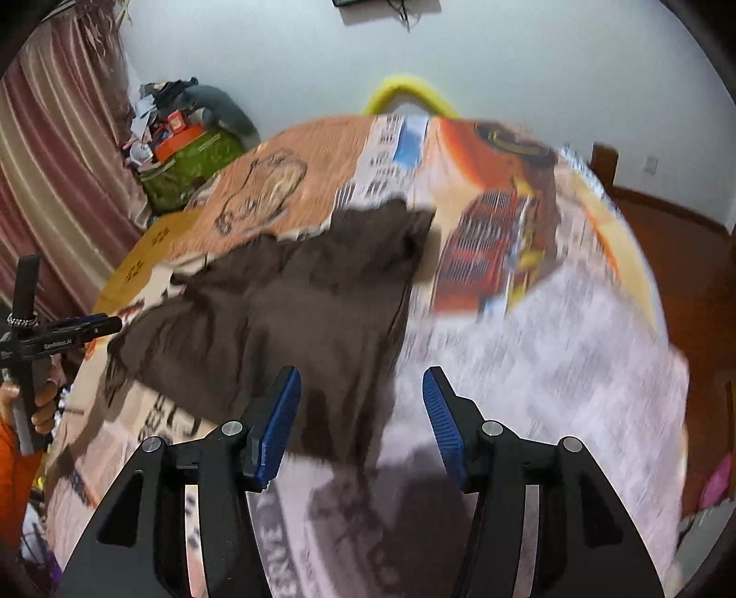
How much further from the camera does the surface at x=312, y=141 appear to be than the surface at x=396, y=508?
40.8cm
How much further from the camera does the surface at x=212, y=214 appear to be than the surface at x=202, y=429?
35.1cm
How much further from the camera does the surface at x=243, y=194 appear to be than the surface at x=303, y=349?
36.6cm
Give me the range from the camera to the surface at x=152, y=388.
21.1cm
